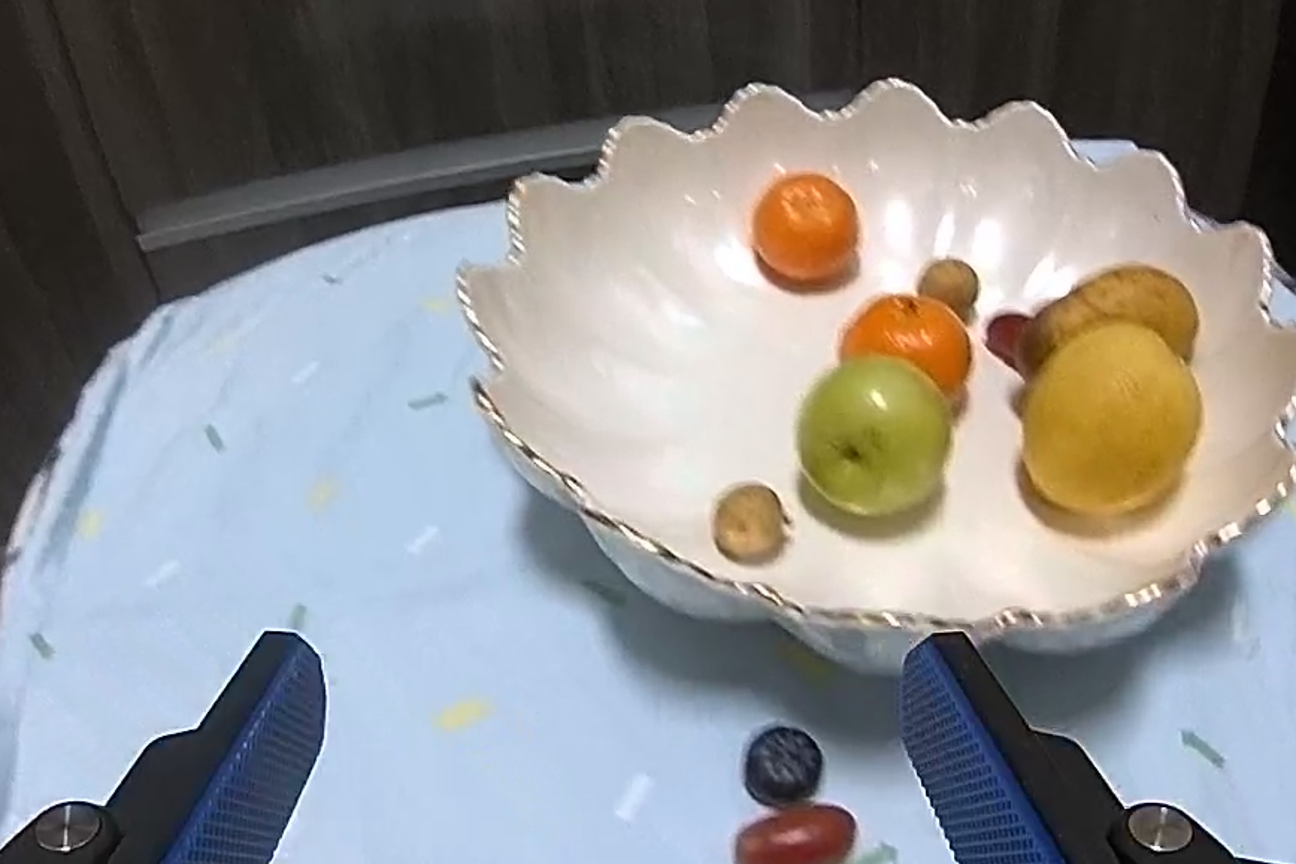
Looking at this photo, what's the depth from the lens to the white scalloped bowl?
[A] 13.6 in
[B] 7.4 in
[A] 13.6 in
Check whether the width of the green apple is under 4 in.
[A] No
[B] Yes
[B] Yes
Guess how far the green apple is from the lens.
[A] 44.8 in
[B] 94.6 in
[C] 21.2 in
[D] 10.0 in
[D] 10.0 in
